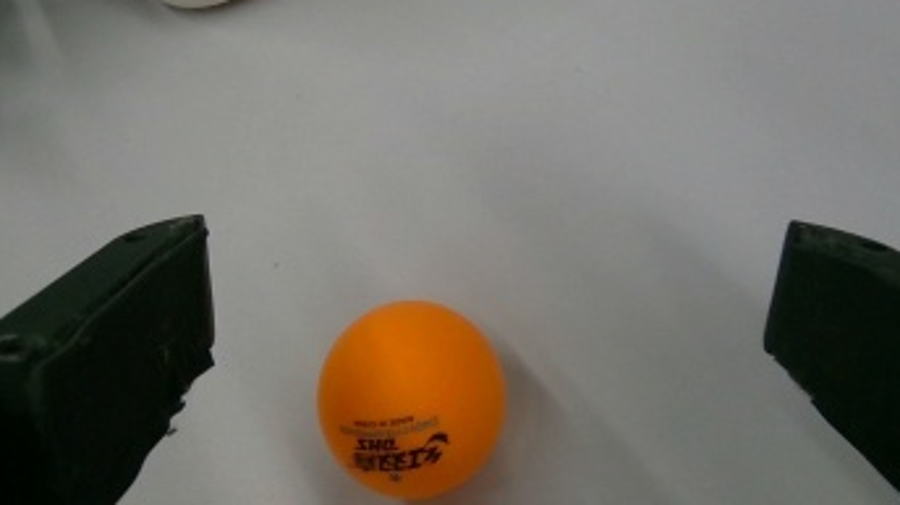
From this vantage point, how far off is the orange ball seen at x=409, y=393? It's about 10.6 centimeters away.
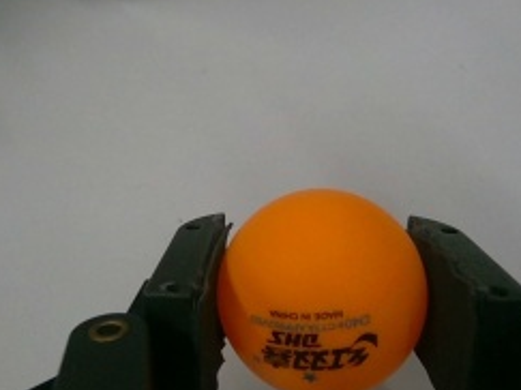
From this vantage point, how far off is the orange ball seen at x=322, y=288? It's about 6.2 centimeters away.
